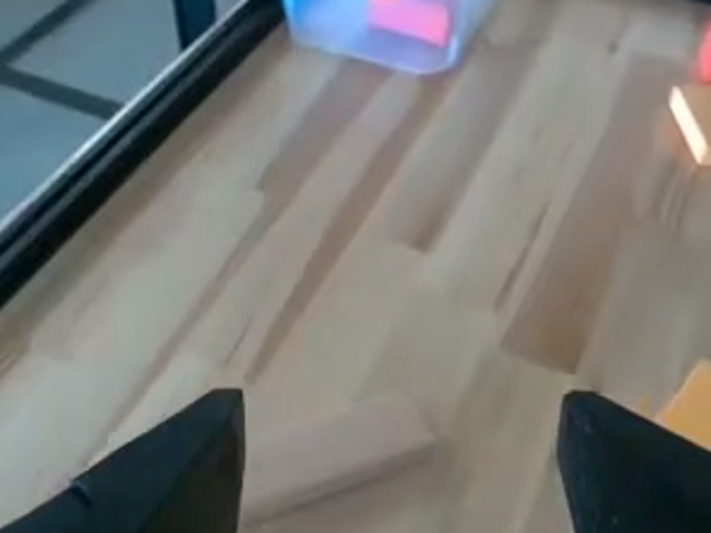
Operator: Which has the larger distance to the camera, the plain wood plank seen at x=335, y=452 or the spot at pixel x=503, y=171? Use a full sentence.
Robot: In this photo, of the plain wood plank seen at x=335, y=452 and the spot at pixel x=503, y=171, the more distant one is the spot at pixel x=503, y=171.
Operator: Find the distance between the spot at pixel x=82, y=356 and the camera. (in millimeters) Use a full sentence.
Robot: The spot at pixel x=82, y=356 lies at roughly 375 mm from the camera.
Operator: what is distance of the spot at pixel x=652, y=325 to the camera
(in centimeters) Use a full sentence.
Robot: The spot at pixel x=652, y=325 has a depth from the camera of 38.8 cm.
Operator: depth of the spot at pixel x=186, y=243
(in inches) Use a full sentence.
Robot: The camera sees the spot at pixel x=186, y=243 at a depth of 16.8 in.
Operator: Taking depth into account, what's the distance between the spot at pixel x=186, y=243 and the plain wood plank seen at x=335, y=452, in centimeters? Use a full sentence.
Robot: Taking depth into account, the spot at pixel x=186, y=243 and the plain wood plank seen at x=335, y=452 are 15.9 cm apart.
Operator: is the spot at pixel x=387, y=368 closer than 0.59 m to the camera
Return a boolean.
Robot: true
